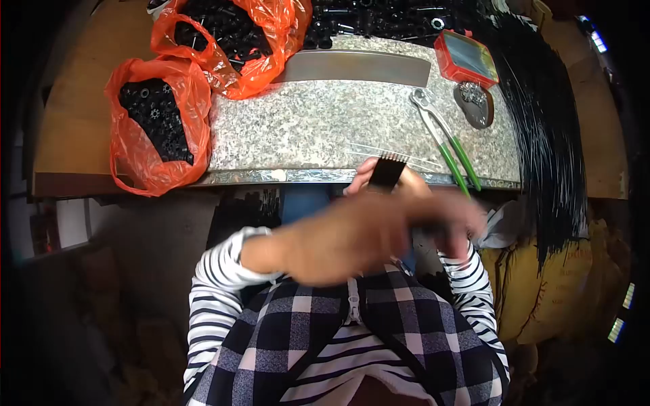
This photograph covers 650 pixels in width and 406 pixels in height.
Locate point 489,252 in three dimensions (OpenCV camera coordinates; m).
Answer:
(0.905, 0.269, 0.877)

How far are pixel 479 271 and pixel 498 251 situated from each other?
91.8cm

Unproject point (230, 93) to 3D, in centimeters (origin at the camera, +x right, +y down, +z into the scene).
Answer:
(-16.3, -18.6, 28.3)

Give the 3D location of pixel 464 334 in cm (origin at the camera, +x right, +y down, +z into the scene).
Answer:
(14.6, 13.9, 15.2)

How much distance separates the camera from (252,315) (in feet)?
0.686

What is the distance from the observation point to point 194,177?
0.282 meters

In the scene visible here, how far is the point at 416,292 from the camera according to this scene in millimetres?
209

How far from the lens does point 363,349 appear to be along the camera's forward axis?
0.154m

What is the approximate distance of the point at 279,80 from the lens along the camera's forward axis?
0.947 feet

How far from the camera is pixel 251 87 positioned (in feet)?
0.901

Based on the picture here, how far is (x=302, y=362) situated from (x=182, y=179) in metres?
0.300

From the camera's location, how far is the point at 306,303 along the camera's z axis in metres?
0.202

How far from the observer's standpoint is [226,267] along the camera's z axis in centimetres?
20.1

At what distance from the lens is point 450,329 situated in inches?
6.57

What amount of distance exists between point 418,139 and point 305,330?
0.307 meters
